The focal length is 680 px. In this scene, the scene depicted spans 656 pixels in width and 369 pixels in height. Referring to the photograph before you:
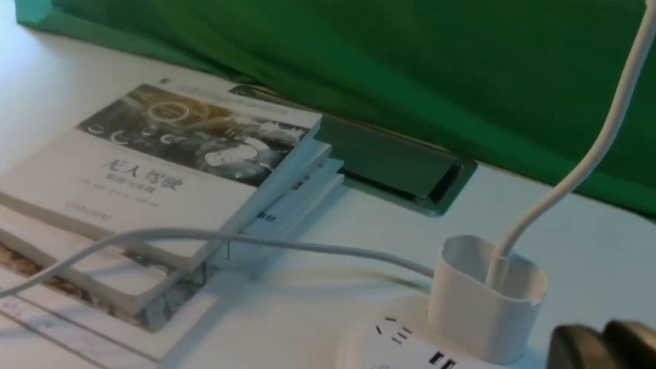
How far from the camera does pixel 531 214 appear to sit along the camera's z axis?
1.323ft

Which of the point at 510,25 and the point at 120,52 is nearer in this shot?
the point at 510,25

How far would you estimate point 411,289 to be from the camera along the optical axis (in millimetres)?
522

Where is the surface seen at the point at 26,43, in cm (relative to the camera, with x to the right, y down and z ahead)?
(-36.0, -16.9, 83.2)

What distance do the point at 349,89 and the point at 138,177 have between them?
25.9cm

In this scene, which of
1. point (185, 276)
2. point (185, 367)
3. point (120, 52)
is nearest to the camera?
point (185, 367)

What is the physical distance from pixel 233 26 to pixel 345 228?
311mm

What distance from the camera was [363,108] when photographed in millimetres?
717

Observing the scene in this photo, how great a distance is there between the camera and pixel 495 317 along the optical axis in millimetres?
407

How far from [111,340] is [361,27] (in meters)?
0.399

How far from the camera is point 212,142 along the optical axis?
1.959 feet

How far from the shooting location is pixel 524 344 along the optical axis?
16.66 inches

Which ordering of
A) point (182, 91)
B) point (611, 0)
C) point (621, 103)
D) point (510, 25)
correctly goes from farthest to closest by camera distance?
point (182, 91) → point (510, 25) → point (611, 0) → point (621, 103)

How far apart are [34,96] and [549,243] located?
0.538m

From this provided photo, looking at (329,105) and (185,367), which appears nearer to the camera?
(185,367)

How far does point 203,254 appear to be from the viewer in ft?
1.620

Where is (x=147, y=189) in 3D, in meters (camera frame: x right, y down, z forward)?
(-0.140, 0.004, 0.535)

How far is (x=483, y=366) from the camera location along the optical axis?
0.422 meters

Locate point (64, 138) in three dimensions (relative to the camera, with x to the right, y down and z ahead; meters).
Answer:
(-0.222, -0.039, 0.586)

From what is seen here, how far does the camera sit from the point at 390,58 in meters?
0.696

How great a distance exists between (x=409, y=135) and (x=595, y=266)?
0.759ft

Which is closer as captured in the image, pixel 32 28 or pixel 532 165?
pixel 532 165

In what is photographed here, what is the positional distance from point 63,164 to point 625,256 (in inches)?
18.73
